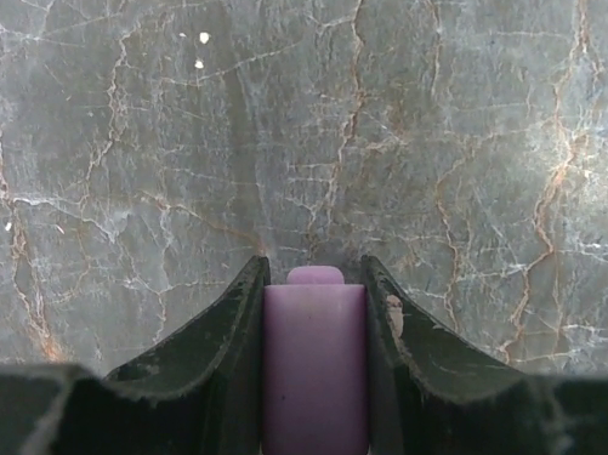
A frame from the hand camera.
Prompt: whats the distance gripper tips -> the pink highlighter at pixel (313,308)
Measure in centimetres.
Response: 4 cm

